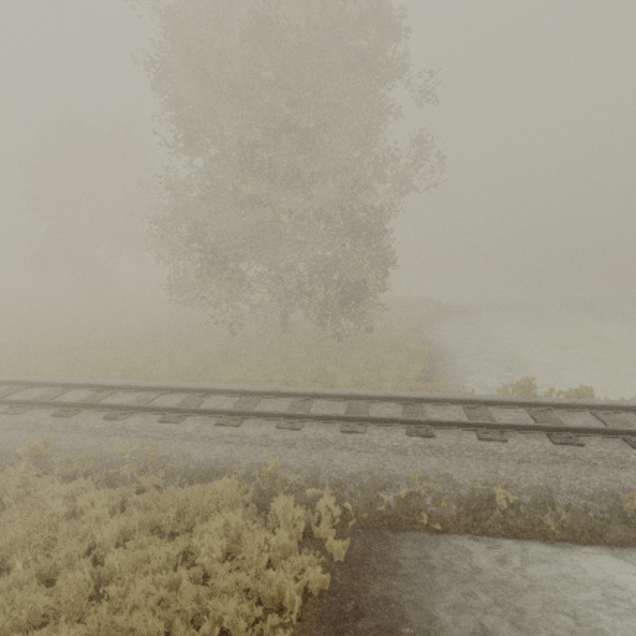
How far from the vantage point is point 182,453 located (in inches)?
363

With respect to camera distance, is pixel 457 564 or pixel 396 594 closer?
pixel 396 594

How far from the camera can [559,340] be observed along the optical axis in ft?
79.1

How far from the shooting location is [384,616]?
5.83 m

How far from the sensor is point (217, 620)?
17.7 feet

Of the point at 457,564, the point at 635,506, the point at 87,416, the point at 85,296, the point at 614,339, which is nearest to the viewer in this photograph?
the point at 457,564

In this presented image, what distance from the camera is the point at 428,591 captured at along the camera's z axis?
6.32 metres

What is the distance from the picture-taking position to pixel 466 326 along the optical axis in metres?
27.8

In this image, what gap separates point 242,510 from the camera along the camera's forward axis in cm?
740

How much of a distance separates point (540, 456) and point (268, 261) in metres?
13.6

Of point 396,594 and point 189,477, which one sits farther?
point 189,477

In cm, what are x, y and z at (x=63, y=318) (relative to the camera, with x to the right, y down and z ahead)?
(-1549, 10, 2763)

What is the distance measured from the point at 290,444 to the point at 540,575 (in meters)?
4.83

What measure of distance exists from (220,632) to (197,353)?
14.1 metres

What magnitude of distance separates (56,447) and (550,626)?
9.31 meters

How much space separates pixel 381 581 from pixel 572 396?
9377mm

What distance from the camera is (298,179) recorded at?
52.5 feet

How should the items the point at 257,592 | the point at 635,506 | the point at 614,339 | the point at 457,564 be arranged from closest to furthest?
the point at 257,592, the point at 457,564, the point at 635,506, the point at 614,339

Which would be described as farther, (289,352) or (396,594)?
(289,352)

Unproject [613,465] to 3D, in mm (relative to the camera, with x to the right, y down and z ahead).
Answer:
(5374, 2727, 8768)
